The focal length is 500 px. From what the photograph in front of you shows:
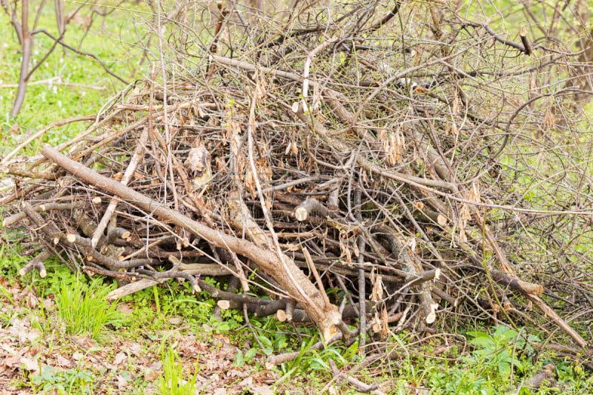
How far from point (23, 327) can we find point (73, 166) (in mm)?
1105

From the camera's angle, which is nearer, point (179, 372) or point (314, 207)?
point (179, 372)

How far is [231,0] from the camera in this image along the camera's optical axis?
3.77m

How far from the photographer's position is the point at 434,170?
371 cm

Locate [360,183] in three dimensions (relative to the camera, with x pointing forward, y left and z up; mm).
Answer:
(3600, -463, 102)

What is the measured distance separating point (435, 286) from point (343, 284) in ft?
2.27

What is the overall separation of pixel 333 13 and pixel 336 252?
2.13 meters

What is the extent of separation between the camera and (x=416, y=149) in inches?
147

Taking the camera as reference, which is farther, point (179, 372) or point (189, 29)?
point (189, 29)

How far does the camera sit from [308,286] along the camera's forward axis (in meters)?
3.37

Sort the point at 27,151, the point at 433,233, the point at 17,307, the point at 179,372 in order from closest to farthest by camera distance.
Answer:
1. the point at 179,372
2. the point at 17,307
3. the point at 433,233
4. the point at 27,151

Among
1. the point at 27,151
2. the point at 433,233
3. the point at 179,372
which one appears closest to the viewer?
the point at 179,372

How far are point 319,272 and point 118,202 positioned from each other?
157cm

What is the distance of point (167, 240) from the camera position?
3734 millimetres

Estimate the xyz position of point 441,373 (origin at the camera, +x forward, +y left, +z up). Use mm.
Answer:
(3271, -950, -1157)

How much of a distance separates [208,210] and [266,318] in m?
0.92

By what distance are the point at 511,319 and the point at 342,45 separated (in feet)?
8.33

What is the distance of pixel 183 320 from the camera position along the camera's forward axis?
359 cm

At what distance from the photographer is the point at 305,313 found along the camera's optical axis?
361 centimetres

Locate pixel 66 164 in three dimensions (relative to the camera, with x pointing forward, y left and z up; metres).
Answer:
(3.49, 1.61, 0.23)

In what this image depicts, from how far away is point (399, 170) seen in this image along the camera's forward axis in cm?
377

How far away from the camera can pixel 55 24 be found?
11469 mm

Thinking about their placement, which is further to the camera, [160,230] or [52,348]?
[160,230]
